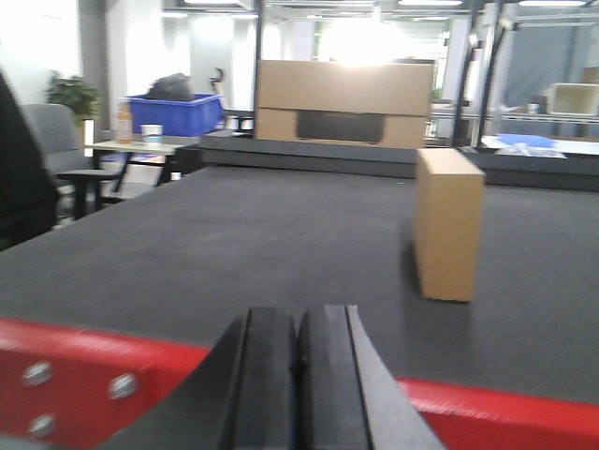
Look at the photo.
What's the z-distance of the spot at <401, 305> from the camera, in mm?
About 512 mm from the camera.
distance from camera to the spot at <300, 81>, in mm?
Depth: 1250 mm.
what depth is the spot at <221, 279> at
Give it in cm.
It's about 55.6 cm away.
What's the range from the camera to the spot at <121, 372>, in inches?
14.9 in from the camera.
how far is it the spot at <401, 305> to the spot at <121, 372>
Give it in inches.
About 11.6 in, straight-line.
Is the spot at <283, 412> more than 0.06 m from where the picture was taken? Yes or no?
Yes
